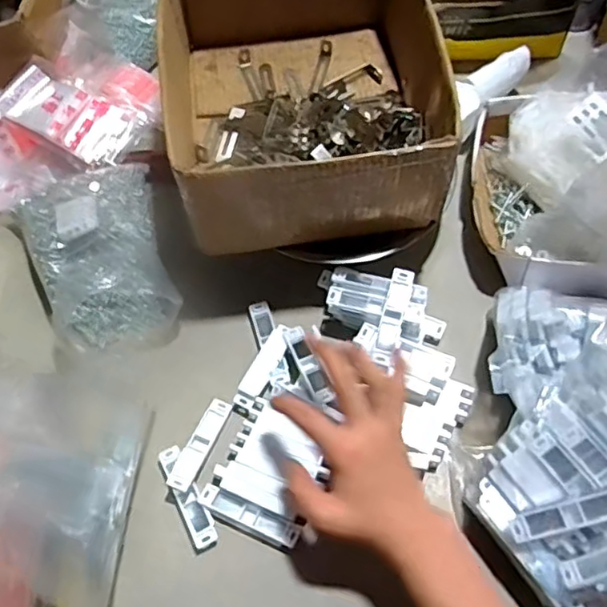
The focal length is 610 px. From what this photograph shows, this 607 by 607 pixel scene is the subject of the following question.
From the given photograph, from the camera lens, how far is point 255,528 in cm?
53.3

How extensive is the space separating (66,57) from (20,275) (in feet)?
0.957

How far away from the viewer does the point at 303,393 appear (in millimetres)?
575

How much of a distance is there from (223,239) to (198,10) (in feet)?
0.964

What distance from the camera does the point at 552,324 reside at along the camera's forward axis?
21.51 inches

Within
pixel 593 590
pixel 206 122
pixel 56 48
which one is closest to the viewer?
pixel 593 590

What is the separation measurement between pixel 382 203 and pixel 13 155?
1.516ft

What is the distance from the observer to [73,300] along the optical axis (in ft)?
2.026

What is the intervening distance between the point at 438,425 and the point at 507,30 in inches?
19.86

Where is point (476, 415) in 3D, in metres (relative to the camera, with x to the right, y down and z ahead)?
(0.167, 0.108, 0.590)

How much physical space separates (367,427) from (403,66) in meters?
0.409

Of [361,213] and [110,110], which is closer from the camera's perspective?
[361,213]

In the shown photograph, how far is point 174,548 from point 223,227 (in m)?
0.290

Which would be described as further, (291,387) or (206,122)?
(206,122)

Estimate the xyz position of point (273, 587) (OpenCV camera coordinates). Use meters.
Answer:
(-0.025, 0.236, 0.510)

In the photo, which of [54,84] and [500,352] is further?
[54,84]

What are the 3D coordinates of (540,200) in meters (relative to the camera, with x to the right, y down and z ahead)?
(0.259, -0.112, 0.668)

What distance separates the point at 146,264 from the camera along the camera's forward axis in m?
0.649

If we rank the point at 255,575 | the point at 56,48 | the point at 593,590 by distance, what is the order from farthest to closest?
the point at 56,48 > the point at 255,575 > the point at 593,590

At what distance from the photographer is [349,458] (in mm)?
468

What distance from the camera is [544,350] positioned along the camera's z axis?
0.546 meters

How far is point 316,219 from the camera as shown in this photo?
584mm

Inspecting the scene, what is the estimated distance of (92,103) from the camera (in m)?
0.734
